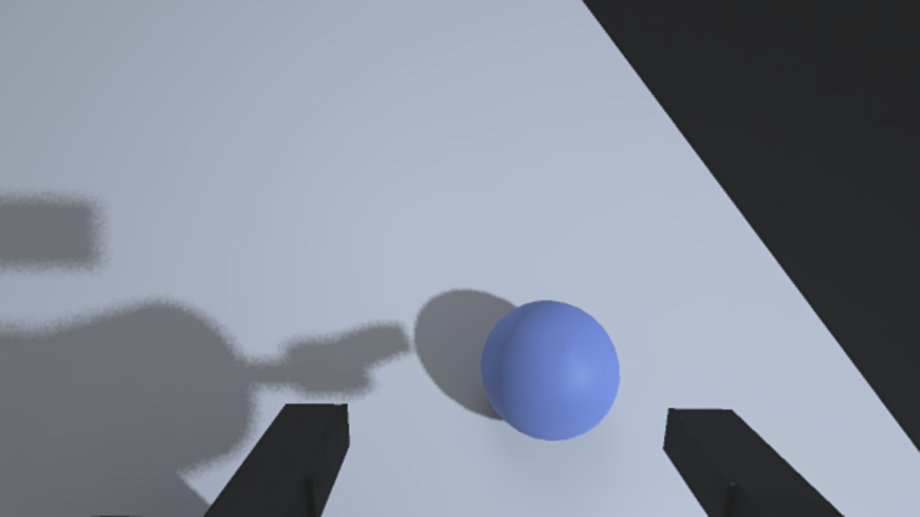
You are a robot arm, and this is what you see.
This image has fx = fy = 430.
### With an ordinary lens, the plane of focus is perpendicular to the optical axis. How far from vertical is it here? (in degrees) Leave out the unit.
61

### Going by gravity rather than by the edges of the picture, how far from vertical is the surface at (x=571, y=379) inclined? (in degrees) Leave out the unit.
67

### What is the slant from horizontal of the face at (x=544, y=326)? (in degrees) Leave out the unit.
25

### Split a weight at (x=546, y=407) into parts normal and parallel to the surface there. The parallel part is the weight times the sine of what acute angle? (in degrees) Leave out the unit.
48

